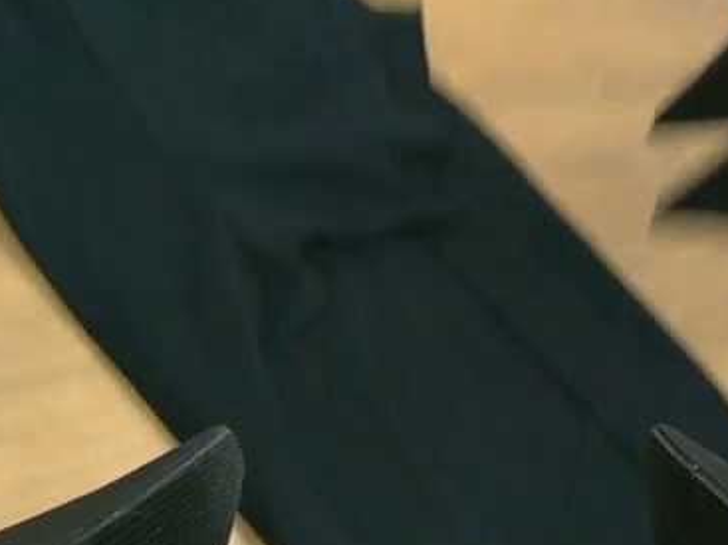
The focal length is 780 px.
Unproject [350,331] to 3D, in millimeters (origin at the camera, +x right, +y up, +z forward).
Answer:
(-6, -29, 382)

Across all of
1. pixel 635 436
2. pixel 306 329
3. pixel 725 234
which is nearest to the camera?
pixel 306 329

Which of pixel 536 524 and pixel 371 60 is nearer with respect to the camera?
pixel 536 524

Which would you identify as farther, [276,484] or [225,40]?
[225,40]

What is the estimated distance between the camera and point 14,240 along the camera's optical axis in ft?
1.11

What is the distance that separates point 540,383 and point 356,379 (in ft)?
0.38

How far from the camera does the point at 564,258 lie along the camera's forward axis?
47.3 centimetres

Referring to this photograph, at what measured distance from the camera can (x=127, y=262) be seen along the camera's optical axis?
346 millimetres

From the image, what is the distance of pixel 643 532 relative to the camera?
0.40 metres

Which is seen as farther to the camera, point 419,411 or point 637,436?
point 637,436

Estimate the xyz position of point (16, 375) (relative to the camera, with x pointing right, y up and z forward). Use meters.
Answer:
(-0.131, -0.040, 0.312)

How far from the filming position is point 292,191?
0.41 metres

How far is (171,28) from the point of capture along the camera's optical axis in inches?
16.58

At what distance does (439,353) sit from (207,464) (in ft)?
0.89

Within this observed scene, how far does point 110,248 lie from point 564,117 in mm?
336

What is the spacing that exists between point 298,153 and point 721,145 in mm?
405

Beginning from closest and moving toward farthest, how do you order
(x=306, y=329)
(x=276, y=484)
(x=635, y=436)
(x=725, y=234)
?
(x=276, y=484), (x=306, y=329), (x=635, y=436), (x=725, y=234)

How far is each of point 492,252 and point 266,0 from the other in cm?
19.1

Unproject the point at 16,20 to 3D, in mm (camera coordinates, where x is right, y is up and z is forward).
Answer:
(-154, 112, 382)

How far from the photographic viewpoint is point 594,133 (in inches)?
21.96

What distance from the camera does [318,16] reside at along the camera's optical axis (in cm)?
47.7

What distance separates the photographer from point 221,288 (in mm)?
357

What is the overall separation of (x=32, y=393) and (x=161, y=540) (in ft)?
0.72
